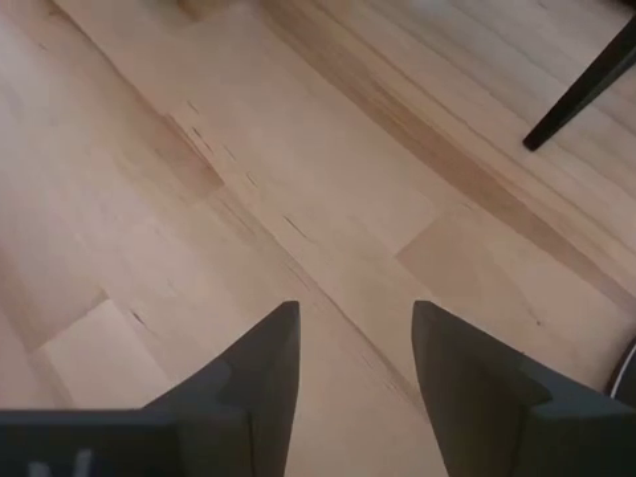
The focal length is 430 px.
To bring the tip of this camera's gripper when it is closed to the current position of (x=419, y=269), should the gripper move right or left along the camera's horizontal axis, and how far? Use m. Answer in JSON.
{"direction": "right", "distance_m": 0.048}

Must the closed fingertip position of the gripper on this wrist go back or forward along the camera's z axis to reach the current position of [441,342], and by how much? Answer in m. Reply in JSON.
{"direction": "back", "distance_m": 0.023}

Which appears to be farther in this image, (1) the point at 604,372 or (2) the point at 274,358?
(1) the point at 604,372

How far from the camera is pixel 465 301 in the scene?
0.245 meters

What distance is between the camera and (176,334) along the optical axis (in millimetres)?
228

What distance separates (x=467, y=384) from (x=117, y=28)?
0.360 meters

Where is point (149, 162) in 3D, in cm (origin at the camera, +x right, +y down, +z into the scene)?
(-10.8, -4.9, 27.5)

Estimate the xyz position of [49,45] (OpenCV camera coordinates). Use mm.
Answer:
(-197, -142, 315)

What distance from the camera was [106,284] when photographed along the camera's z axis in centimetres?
23.8

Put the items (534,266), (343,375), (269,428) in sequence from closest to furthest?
(269,428), (343,375), (534,266)

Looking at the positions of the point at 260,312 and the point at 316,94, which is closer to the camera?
the point at 260,312

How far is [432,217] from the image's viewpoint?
0.269 meters

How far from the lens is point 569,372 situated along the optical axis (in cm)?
23.0

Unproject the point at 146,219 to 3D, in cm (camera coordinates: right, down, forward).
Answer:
(-10.2, -1.1, 25.7)

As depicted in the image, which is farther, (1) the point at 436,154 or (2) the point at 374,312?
(1) the point at 436,154

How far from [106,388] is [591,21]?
0.456 metres

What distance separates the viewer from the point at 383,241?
0.259m

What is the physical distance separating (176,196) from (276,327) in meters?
0.199

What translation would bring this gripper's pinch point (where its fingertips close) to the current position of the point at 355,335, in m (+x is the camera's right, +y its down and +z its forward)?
(0.009, 0.034, 0.124)

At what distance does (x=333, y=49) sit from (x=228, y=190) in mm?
147

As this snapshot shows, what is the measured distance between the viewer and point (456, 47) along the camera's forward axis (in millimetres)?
339

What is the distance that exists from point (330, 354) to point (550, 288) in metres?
0.137

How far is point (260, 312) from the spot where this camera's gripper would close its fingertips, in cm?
13.6

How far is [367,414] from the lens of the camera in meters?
0.216

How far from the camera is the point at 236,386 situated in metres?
0.063

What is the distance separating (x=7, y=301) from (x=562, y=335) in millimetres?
307

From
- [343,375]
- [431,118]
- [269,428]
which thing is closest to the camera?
[269,428]
